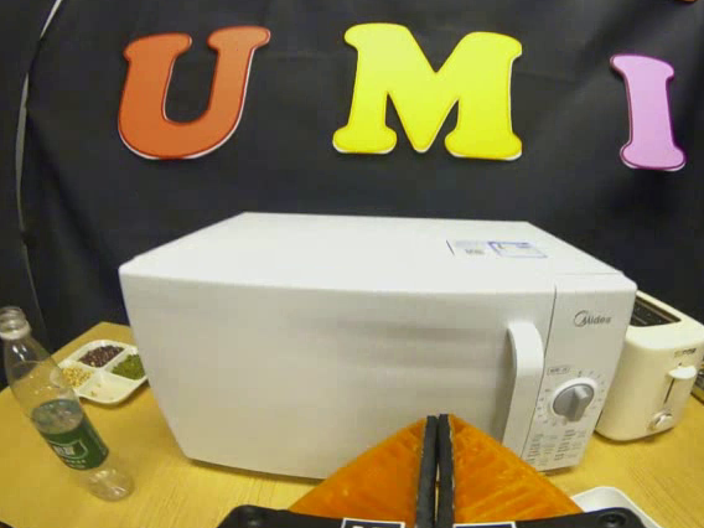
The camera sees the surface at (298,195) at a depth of 66.8 cm.
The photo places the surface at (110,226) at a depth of 66.9 cm.
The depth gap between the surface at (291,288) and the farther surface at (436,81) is 36.8 cm.
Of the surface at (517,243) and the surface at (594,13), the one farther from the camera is the surface at (594,13).
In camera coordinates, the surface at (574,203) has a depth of 60.8 cm.
